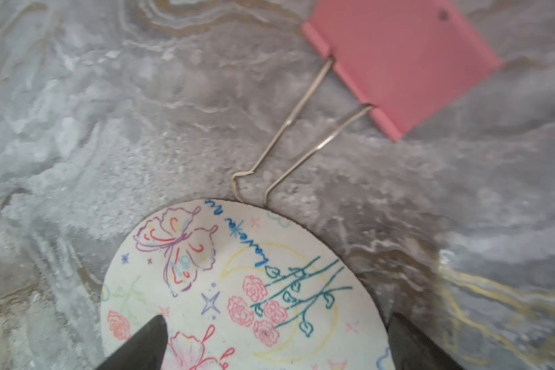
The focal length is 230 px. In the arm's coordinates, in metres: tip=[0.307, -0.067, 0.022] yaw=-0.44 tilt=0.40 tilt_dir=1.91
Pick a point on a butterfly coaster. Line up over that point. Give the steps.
Butterfly coaster: pixel (249, 298)
Spot straight below the gripper: (289, 309)
Offset right in the image ≈ -0.021 m
Offset up in the image ≈ 0.002 m
Image right, in the arm's axes = (cos(yaw), sin(yaw)) = (cos(-0.44), sin(-0.44)) = (0.905, -0.426)
Image up, in the arm's axes = (-sin(yaw), cos(yaw)) = (0.426, 0.905)
Move = offset right × image right + offset up × image up = -0.021 × (0.905, -0.426) + 0.002 × (0.426, 0.905) = (-0.018, 0.011) m
New position = tip + move = (0.307, -0.067) + (-0.018, 0.011) = (0.289, -0.056) m
Distance to move = √((-0.018)² + 0.011²) = 0.021 m
Lined up before moving (within 0.02 m)? 0.021 ≥ 0.02, so no
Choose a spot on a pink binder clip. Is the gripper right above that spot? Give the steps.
Pink binder clip: pixel (402, 63)
Spot straight below the gripper: (289, 309)
Offset right in the image ≈ 0.038 m
Offset up in the image ≈ 0.094 m
Image right, in the arm's axes = (cos(yaw), sin(yaw)) = (cos(-0.44), sin(-0.44)) = (0.905, -0.426)
Image up, in the arm's axes = (-sin(yaw), cos(yaw)) = (0.426, 0.905)
Move = offset right × image right + offset up × image up = 0.038 × (0.905, -0.426) + 0.094 × (0.426, 0.905) = (0.074, 0.069) m
New position = tip + move = (0.307, -0.067) + (0.074, 0.069) = (0.381, 0.002) m
Distance to move = √(0.074² + 0.069²) = 0.101 m
Lined up (within 0.02 m)? 0.101 ≥ 0.02, so no
